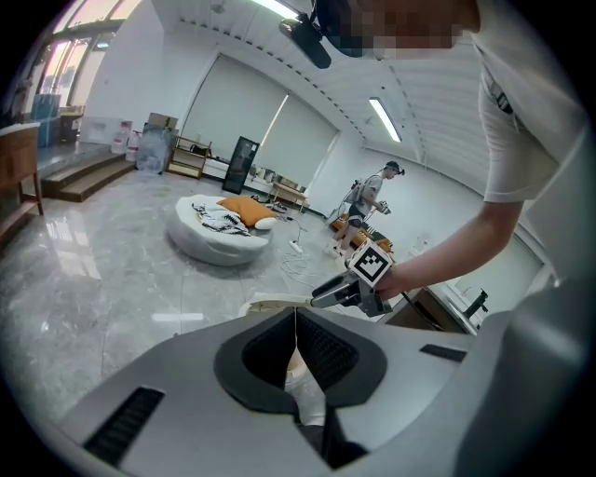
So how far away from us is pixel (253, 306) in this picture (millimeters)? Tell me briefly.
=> The z-distance from the camera to pixel (253, 306) is 452mm.
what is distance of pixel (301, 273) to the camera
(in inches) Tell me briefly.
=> Relative to the camera, pixel (301, 273) sits at a depth of 57.3in.
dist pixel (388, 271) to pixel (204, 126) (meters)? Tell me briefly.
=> The distance of pixel (388, 271) from pixel (204, 126) is about 3.599m.
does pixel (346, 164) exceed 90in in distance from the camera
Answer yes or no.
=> Yes.
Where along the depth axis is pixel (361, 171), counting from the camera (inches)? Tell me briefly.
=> The range from the camera to pixel (361, 171) is 147.4in.
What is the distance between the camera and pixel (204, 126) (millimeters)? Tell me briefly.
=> The distance between the lens and pixel (204, 126) is 2089mm.
